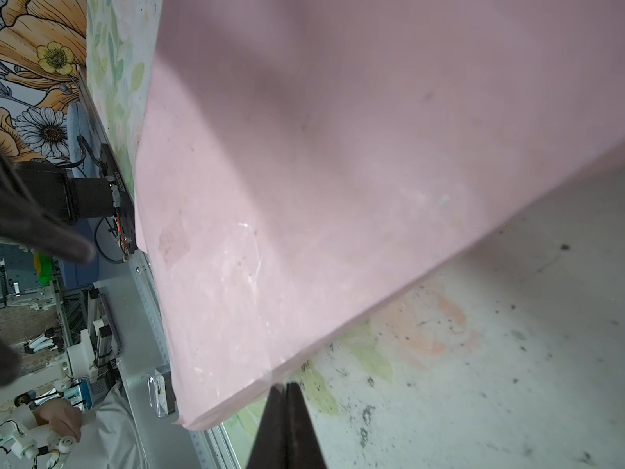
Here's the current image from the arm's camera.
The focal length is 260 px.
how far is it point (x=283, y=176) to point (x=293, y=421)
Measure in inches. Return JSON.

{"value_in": 2.5}

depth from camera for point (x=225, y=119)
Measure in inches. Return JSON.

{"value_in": 3.5}

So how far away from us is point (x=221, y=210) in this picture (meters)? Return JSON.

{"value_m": 0.098}

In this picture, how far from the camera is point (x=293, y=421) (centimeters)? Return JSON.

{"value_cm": 7.1}

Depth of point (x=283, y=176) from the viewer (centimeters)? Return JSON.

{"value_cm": 7.3}

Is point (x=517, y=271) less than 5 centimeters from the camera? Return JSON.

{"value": false}

